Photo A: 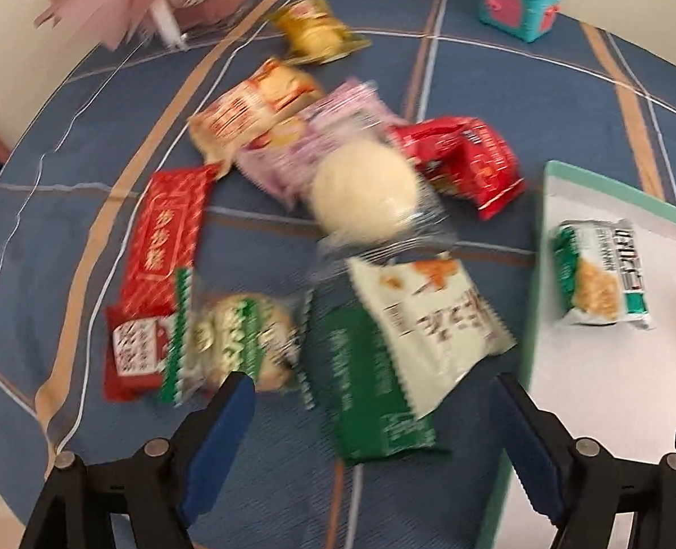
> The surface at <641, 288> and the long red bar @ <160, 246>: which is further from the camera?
long red bar @ <160, 246>
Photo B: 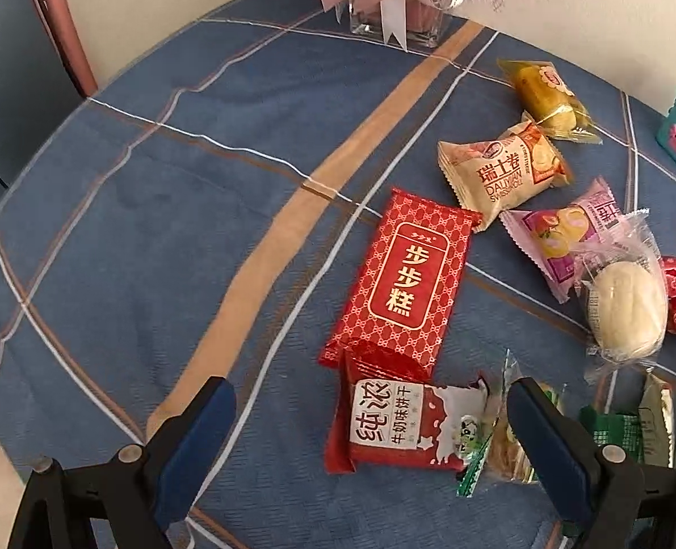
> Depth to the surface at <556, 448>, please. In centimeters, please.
6.7
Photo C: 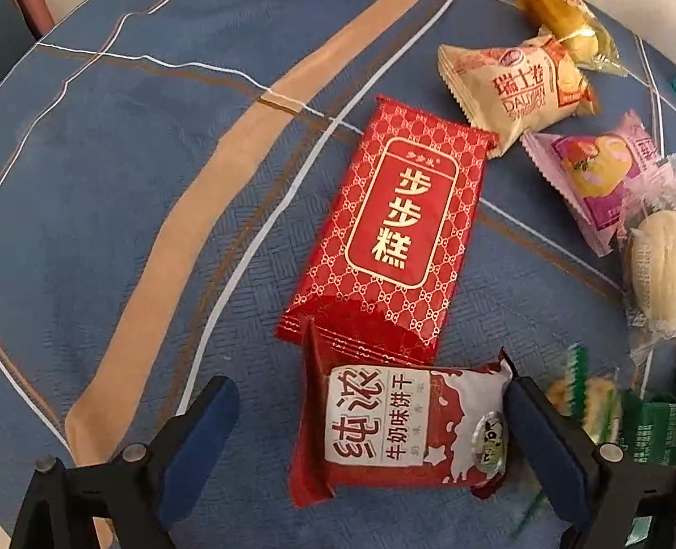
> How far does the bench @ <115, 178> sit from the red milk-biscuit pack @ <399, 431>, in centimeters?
17.6
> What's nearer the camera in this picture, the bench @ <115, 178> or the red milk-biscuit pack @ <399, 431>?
red milk-biscuit pack
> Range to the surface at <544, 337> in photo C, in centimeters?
12.8
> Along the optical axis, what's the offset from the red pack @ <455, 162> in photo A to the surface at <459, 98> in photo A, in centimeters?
6.3
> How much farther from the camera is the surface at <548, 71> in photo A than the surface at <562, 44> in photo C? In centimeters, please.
8.2
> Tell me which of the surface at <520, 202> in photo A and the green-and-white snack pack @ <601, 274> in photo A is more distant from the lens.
surface at <520, 202> in photo A
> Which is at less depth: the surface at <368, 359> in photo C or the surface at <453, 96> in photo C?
surface at <368, 359> in photo C
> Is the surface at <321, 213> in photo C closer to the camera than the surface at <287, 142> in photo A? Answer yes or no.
Yes
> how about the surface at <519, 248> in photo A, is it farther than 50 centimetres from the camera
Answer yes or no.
No
